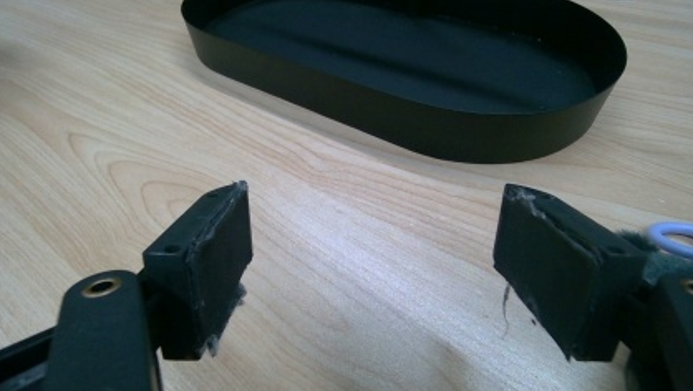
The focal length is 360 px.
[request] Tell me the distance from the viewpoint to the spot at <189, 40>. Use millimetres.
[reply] Looks like 287 millimetres.
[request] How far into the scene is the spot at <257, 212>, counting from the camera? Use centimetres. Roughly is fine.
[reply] 16 centimetres or so.
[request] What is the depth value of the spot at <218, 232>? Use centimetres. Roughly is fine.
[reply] Approximately 8 centimetres.
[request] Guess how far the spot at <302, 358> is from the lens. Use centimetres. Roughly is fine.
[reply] About 12 centimetres from the camera.
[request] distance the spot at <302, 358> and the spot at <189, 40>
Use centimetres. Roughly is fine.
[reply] ~27 centimetres
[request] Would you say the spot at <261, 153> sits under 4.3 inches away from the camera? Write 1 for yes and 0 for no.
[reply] 0
